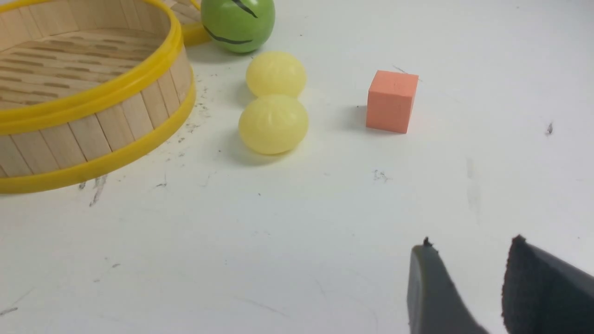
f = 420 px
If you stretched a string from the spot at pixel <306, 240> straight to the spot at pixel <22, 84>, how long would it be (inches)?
distance from the spot at pixel <306, 240> to the spot at pixel <22, 84> is roughly 11.8 inches
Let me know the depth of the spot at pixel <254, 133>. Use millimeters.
Relative to the camera, the spot at pixel <254, 133> sits at a depth of 320 millimeters.
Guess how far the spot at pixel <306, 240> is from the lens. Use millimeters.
Looking through the camera, the spot at pixel <306, 240> is about 278 millimeters away.
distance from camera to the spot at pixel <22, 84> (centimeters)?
Relative to the camera, the spot at pixel <22, 84> sits at a depth of 37.8 centimeters.
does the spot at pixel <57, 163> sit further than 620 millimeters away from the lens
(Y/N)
N
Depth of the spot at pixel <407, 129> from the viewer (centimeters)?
From where the picture was taken, the spot at pixel <407, 129> is about 35.3 centimeters away.
